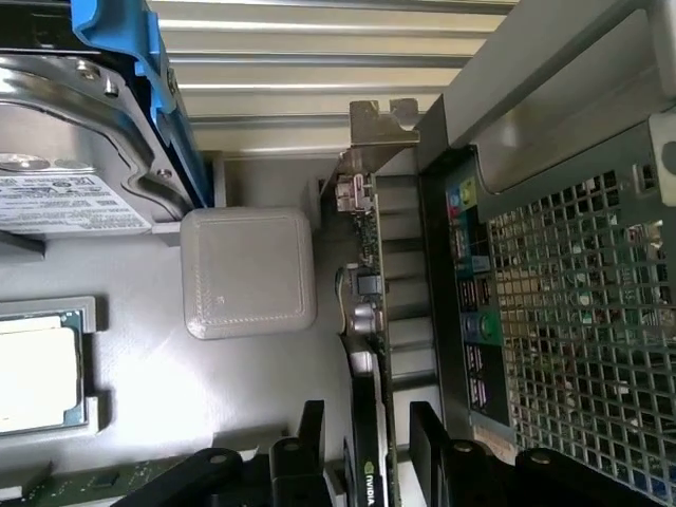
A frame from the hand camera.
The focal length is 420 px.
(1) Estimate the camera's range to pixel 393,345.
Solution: Around 24.0 centimeters.
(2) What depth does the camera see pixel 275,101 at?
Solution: That's 24.8 centimeters.
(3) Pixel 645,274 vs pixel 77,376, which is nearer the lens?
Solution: Pixel 645,274.
